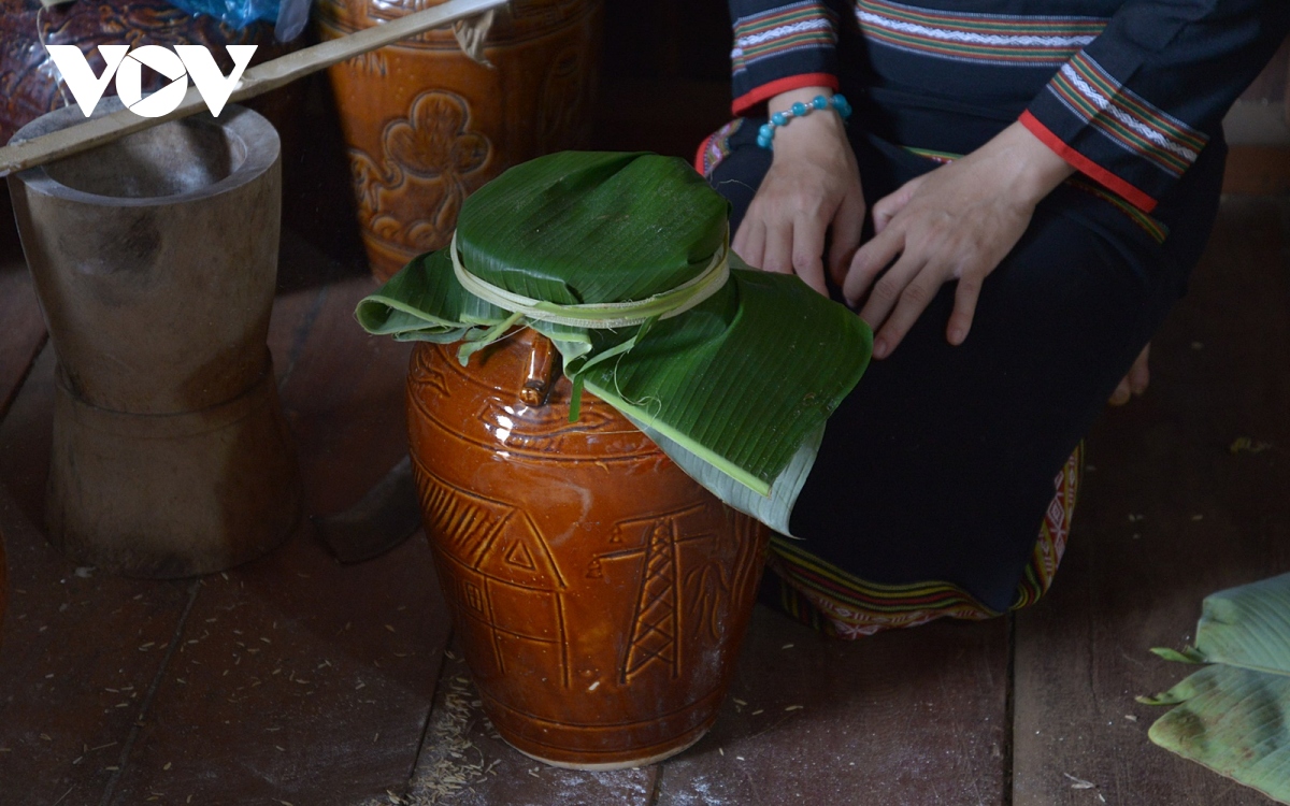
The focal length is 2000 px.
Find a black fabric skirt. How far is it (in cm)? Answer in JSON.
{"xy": [993, 389], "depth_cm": 132.0}
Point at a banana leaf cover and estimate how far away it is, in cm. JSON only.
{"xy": [645, 315], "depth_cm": 113.0}
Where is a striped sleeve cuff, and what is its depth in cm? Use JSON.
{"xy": [1112, 133], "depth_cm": 132.4}
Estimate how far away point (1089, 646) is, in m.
1.455
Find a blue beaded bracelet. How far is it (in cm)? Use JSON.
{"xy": [800, 112], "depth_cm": 140.3}
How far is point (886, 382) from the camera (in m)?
1.310
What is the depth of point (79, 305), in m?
1.351
